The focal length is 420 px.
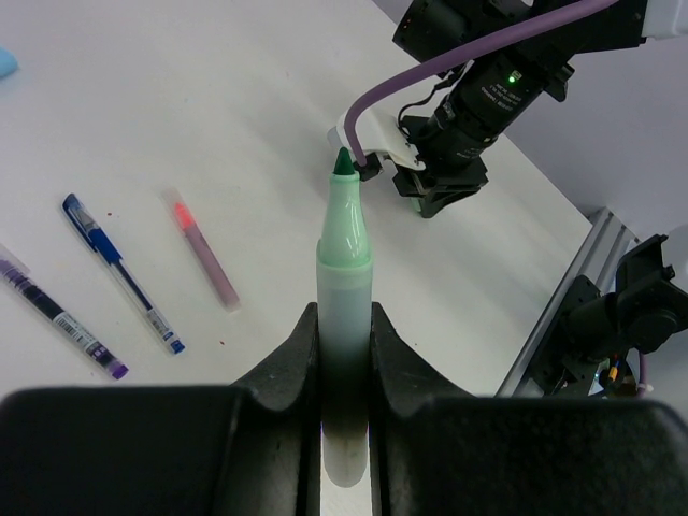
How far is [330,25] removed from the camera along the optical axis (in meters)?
0.61

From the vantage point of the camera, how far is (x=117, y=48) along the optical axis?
1.365 ft

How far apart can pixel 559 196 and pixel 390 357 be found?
65.4 cm

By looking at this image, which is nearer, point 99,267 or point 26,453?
point 26,453

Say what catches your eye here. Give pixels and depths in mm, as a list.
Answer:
- pink pen (202,249): 346 mm
- pale green marker (344,242): 98 mm
- black pen (59,319): 276 mm
- dark blue pen (124,274): 311 mm

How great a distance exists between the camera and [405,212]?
48.3cm

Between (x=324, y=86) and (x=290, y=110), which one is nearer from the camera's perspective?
(x=290, y=110)

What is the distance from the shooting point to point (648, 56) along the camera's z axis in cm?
57.1

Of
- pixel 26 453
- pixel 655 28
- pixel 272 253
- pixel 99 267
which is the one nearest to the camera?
pixel 26 453

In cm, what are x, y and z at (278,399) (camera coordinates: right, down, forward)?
(-1.2, 2.3, 6.9)

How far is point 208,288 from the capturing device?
339 mm

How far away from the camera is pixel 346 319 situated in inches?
4.09

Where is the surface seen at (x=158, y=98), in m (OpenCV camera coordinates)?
(-0.187, -0.157, 0.408)

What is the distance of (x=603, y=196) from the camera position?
698mm

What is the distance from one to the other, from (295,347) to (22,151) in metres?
0.35

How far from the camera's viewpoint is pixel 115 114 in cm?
37.9

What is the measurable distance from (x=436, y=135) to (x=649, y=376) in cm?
44.1

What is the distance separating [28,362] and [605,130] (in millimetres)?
760
